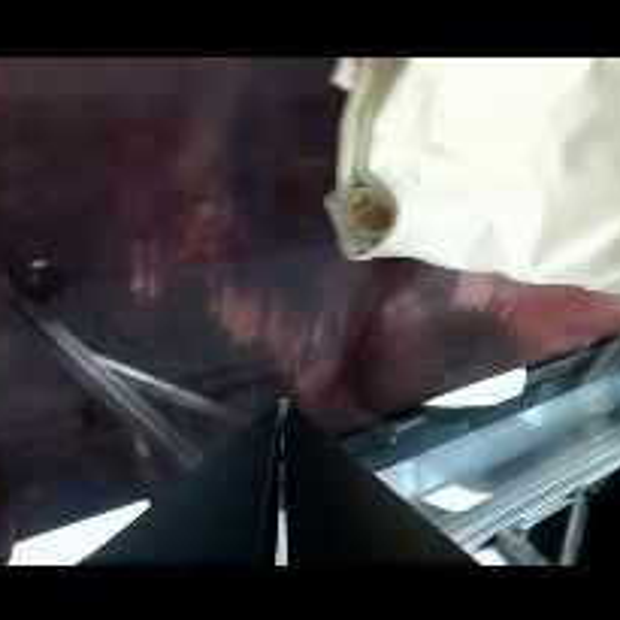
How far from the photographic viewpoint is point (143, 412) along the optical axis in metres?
0.377

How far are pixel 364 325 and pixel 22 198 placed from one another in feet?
0.768

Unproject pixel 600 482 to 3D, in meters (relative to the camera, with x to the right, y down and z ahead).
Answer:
(0.278, 0.165, 0.706)

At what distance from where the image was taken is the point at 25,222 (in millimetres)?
304

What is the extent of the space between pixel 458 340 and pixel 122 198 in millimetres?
293

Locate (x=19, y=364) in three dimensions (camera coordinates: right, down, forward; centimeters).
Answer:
(-13.3, 2.5, 32.6)

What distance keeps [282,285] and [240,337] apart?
38 millimetres

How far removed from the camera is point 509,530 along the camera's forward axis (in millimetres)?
619

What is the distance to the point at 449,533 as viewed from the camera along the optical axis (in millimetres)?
587

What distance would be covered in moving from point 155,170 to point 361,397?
0.733 ft

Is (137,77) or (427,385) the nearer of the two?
(137,77)

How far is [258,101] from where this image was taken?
1.181ft

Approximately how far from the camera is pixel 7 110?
286 millimetres

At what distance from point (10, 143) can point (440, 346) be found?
0.331 meters

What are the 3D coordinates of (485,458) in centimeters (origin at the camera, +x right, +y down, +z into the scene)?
(14.2, 12.0, 59.4)

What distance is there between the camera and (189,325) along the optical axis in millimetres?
378

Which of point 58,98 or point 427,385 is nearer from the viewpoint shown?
point 58,98

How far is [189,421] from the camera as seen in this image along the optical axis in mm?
398

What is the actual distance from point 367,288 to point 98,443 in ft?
0.618

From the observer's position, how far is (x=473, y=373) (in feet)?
1.849

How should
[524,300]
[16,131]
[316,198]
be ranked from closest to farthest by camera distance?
[16,131] < [316,198] < [524,300]

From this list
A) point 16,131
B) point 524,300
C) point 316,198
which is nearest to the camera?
point 16,131
